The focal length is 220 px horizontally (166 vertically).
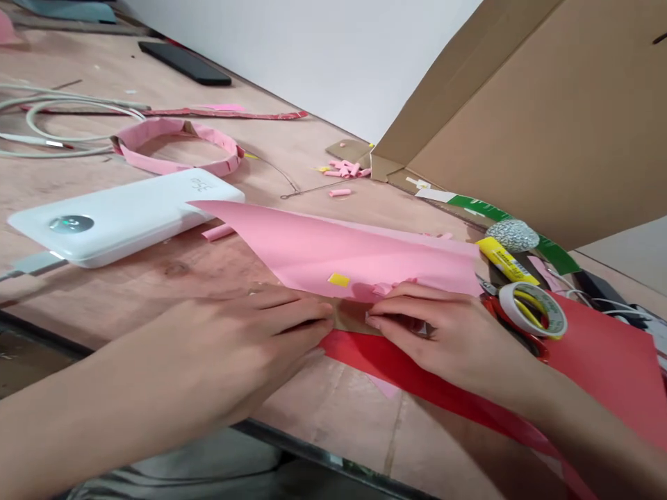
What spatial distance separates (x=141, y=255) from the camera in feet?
0.644

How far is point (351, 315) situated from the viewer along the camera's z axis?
0.712ft

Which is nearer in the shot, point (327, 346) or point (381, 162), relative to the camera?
point (327, 346)

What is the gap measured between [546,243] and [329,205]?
0.453 metres

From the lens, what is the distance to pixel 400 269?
26.1cm

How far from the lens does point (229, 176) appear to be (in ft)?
0.940

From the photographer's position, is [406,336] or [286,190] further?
[286,190]

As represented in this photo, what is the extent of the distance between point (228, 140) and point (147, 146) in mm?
92

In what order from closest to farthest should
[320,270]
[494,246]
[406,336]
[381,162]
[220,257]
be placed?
[406,336] < [220,257] < [320,270] < [494,246] < [381,162]

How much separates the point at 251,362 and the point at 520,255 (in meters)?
0.519

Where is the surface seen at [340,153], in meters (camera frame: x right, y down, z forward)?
(0.013, -0.237, 0.406)

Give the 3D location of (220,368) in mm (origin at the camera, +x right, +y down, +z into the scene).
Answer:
(-53, 75, 106)

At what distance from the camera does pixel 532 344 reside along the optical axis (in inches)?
10.59

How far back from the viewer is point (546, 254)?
0.435m

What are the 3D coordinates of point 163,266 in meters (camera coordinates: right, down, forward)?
(-0.146, 0.018, 0.195)

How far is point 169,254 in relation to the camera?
0.664 feet

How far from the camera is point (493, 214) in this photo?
43.4cm

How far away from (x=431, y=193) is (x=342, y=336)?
13.59 inches

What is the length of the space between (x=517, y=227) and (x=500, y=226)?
0.023 meters

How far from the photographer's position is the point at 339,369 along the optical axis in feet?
0.612

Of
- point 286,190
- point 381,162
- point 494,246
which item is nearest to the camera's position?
point 286,190

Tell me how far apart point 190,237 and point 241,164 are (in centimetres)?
16.5

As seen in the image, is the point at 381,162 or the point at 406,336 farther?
the point at 381,162
